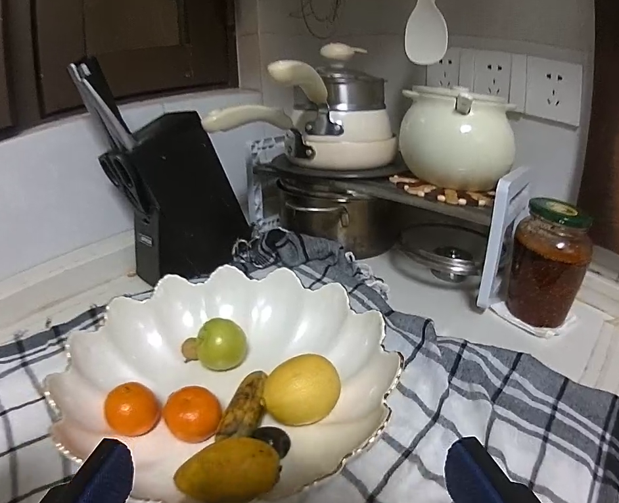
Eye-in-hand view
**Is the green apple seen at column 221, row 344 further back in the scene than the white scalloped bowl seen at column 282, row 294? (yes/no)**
no

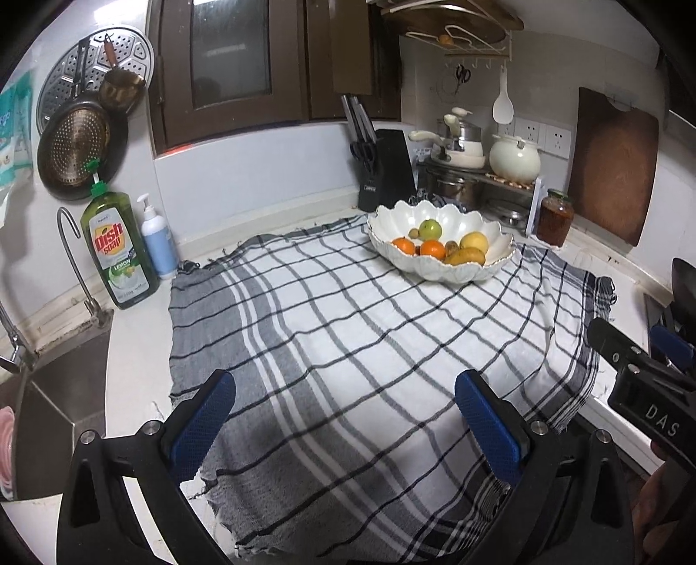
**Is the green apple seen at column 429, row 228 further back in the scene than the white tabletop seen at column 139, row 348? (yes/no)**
yes

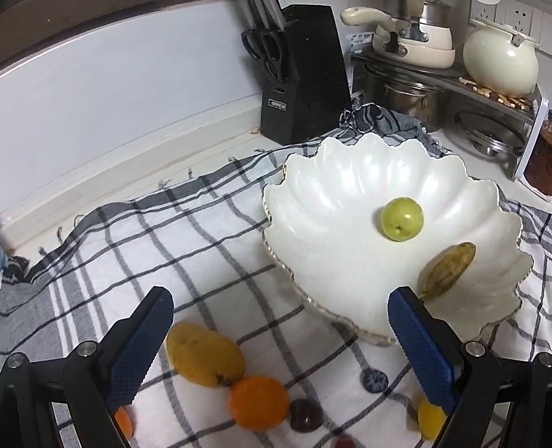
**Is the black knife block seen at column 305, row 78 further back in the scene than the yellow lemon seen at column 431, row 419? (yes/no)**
yes

